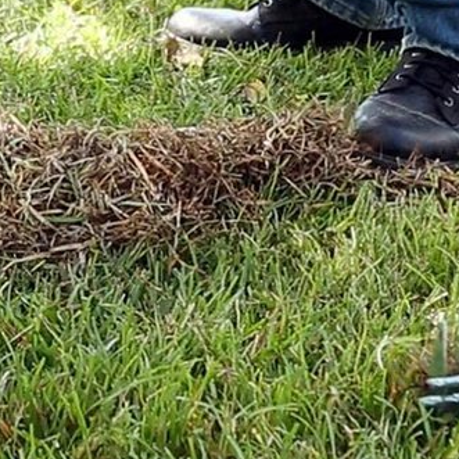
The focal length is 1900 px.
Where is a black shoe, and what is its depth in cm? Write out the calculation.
Location: (273, 24)
Endpoints: (168, 21), (401, 29)
Apparent span = √((401 - 168)² + (29 - 21)²) = 233 px
Physical span ≈ 26.4 cm
Depth = focal length × physical span / apparent span = 1900 × 26.4 / 233 = 215.3 cm
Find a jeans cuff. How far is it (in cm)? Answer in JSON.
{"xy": [340, 4], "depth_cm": 214.9}
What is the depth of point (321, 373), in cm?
157.1
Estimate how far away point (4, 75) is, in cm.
202.5
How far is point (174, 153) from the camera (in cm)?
180.1
